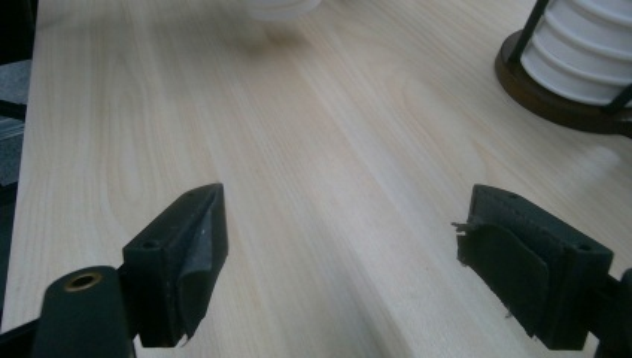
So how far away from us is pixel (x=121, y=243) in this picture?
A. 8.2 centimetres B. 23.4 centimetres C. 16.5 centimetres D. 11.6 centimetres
C. 16.5 centimetres
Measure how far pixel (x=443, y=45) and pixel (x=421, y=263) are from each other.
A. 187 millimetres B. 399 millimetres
A. 187 millimetres
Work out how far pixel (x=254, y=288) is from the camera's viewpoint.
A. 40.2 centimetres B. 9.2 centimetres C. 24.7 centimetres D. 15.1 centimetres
D. 15.1 centimetres
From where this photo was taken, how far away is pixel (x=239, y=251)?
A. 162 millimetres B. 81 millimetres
A. 162 millimetres
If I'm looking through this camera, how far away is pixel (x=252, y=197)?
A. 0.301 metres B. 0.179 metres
B. 0.179 metres
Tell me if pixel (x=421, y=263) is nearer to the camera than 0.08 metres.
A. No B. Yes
A. No
